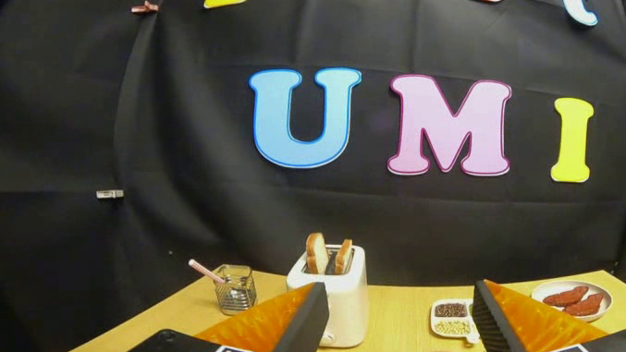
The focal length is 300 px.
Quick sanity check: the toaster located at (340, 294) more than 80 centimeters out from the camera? No.
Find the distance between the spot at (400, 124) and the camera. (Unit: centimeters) 75.6 centimeters.
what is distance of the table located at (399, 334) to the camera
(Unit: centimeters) 48.1 centimeters.
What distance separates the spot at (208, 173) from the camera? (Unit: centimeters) 85.5 centimeters.
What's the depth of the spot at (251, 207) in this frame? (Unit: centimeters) 84.0 centimeters.
